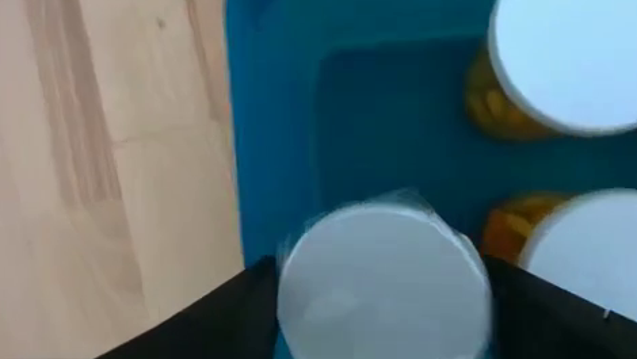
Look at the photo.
Which is closer to the camera if you compare pixel x=395, y=134 and pixel x=8, y=356? -> Pixel x=395, y=134.
Could you estimate how far pixel x=267, y=329 is from the camera? Answer in centimeters. -> Approximately 9.0 centimetres.
In terms of distance to the camera, which is greater: pixel x=4, y=195 or pixel x=507, y=75? -> Pixel x=4, y=195.
the depth at pixel x=297, y=209? Answer in centimeters. -> Approximately 14.8 centimetres.
